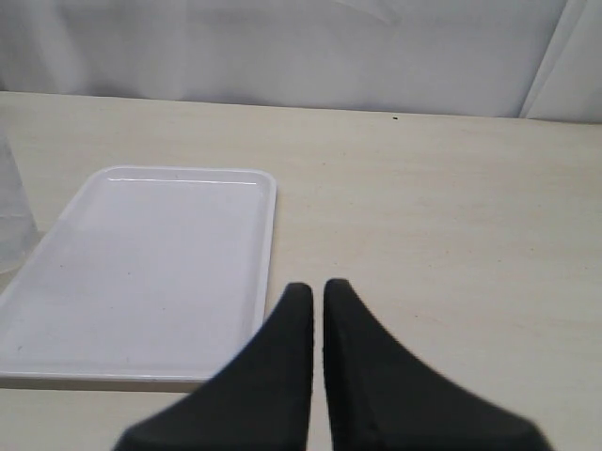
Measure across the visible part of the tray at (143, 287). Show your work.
True size: about 20.7 cm
Edge pixels: (19, 271), (267, 277)
Apparent size = sqrt((267 - 19)^2 + (277 - 271)^2) = 248 px
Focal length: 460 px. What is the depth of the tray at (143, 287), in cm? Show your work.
Distance = focal length * true size / apparent size = 460 * 20.7 / 248 = 38.4 cm
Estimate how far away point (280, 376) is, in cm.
7.1
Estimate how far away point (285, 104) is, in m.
0.705
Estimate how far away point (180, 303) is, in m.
0.372
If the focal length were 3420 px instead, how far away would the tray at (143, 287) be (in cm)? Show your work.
Distance = focal length * true size / apparent size = 3420 * 20.7 / 248 = 285.5 cm
